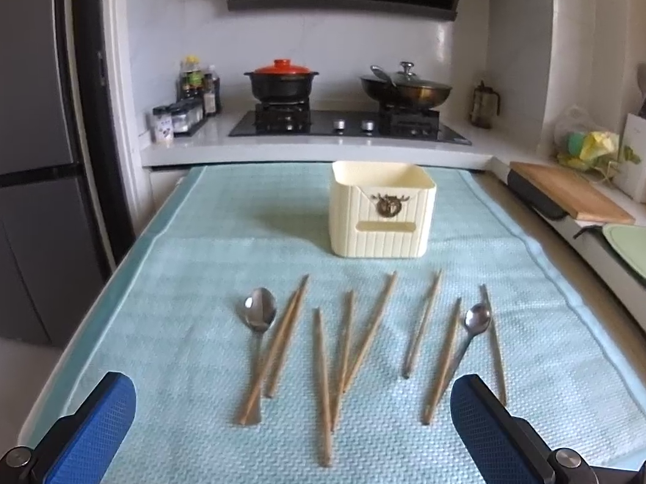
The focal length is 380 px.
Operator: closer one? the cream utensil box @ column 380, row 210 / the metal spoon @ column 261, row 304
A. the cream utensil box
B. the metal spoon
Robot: B
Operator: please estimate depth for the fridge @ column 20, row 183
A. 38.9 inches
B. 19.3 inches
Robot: A
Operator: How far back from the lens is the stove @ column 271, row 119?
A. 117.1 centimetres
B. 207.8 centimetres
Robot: A
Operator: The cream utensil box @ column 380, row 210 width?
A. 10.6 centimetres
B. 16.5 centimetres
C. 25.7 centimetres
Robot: B
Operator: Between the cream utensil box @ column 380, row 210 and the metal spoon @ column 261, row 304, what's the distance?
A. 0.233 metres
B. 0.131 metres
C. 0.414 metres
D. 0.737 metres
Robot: A
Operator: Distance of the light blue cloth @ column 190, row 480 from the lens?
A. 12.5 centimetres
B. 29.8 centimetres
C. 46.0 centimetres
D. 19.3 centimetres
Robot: B
